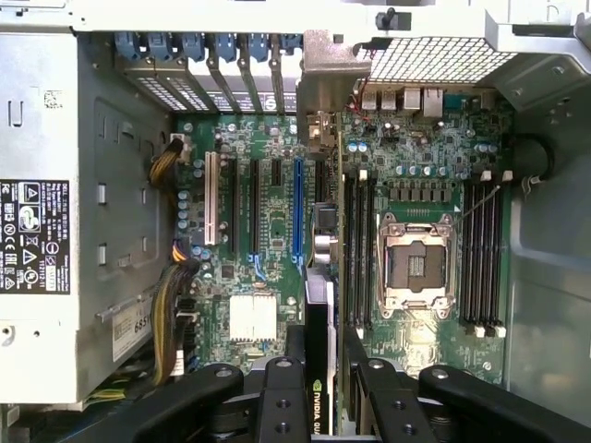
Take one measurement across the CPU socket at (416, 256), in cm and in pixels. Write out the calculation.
Actual size ≈ 8.2 cm
Edge pixels: (416, 223), (416, 308)
Size in the image = 308 − 223 = 85 px
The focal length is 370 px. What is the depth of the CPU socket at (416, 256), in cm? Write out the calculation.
Distance = focal length × actual size ÷ size in the image = 370 × 8.2 ÷ 85 = 35.7 cm
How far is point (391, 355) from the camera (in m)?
0.355
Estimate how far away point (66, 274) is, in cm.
20.5
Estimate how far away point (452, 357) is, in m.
0.356
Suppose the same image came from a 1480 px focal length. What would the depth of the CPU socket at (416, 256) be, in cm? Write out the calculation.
Distance = focal length × actual size ÷ size in the image = 1480 × 8.2 ÷ 85 = 142.8 cm
